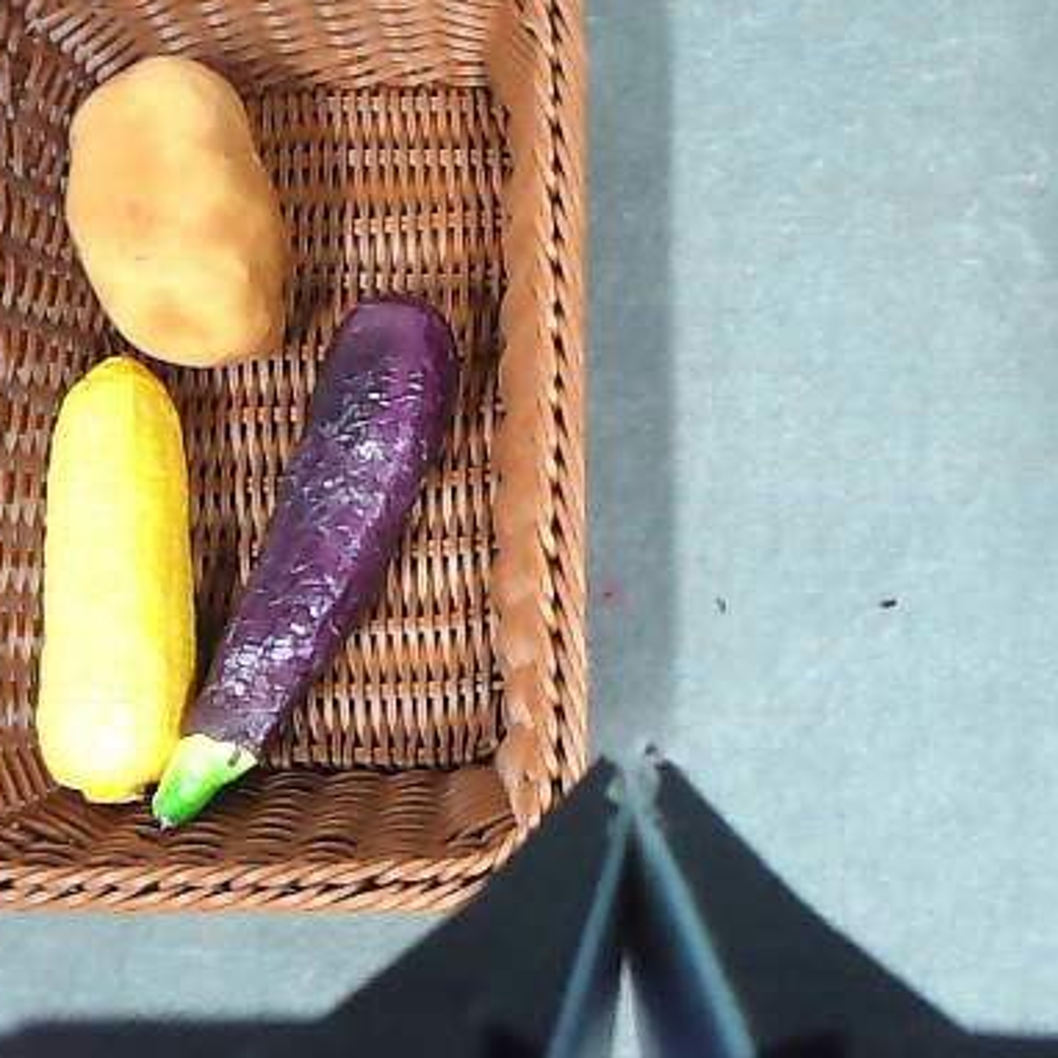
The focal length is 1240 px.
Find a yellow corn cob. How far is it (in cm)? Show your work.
Pixel: (114, 571)
Edges: (111, 802), (129, 357)
Apparent size = √((129 − 111)² + (802 − 357)²) = 445 px
Actual size ≈ 13.2 cm
Depth = focal length × actual size / apparent size = 1240 × 13.2 / 445 = 36.8 cm
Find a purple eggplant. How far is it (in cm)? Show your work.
Pixel: (319, 535)
Edges: (232, 786), (422, 304)
Apparent size = √((422 − 232)² + (786 − 304)²) = 518 px
Actual size ≈ 15.1 cm
Depth = focal length × actual size / apparent size = 1240 × 15.1 / 518 = 36.1 cm
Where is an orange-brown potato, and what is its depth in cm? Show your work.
Pixel: (175, 209)
Edges: (136, 64), (211, 364)
Apparent size = √((211 − 136)² + (364 − 64)²) = 309 px
Actual size ≈ 8.7 cm
Depth = focal length × actual size / apparent size = 1240 × 8.7 / 309 = 34.9 cm
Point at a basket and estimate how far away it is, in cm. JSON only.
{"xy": [544, 383], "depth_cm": 34.9}
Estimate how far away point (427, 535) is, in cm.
39.9
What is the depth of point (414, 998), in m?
0.08
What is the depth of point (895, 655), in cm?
39.5
